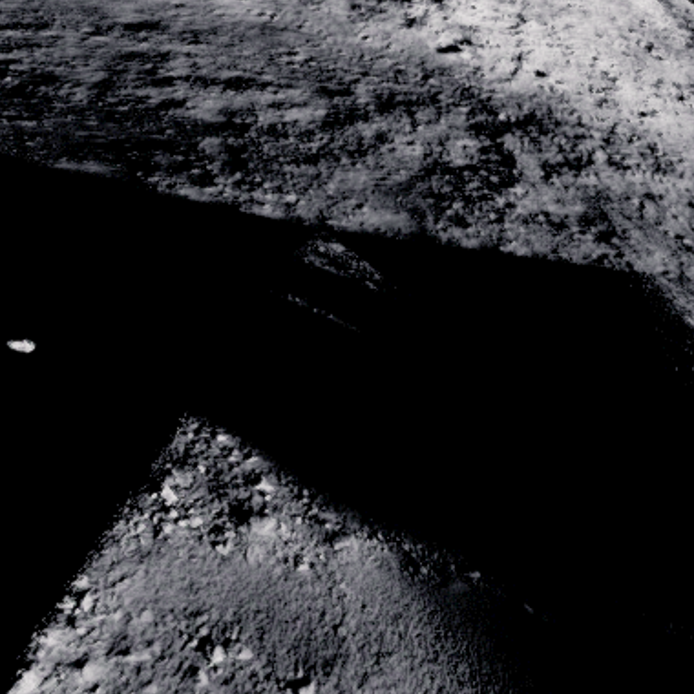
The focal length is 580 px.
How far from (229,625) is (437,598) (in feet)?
2.21

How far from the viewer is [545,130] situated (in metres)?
16.1

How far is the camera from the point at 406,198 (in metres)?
9.76

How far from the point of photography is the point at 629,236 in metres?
12.0

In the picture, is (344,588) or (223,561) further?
(344,588)

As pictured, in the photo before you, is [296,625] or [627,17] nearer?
[296,625]

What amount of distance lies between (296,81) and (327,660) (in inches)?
520

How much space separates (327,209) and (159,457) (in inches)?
279

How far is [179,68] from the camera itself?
37.3ft

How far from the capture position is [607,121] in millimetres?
19196

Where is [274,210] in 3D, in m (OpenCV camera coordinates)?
(-0.98, -1.74, 7.72)

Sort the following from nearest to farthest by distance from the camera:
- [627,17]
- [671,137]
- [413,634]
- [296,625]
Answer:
[296,625] → [413,634] → [671,137] → [627,17]

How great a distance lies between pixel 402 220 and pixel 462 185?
2.84 metres

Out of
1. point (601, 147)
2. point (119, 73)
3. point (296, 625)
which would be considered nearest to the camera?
point (296, 625)

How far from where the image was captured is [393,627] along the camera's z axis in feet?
4.74

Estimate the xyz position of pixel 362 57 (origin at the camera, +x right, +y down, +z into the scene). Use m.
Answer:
(0.27, -7.24, 15.65)

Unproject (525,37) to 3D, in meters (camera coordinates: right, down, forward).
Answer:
(6.19, -11.02, 23.12)

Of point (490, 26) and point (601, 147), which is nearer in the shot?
point (601, 147)

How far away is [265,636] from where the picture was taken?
123 cm

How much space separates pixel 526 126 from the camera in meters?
15.8

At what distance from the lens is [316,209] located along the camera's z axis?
827cm

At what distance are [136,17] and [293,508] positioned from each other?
1407 centimetres

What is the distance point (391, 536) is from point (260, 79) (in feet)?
39.9
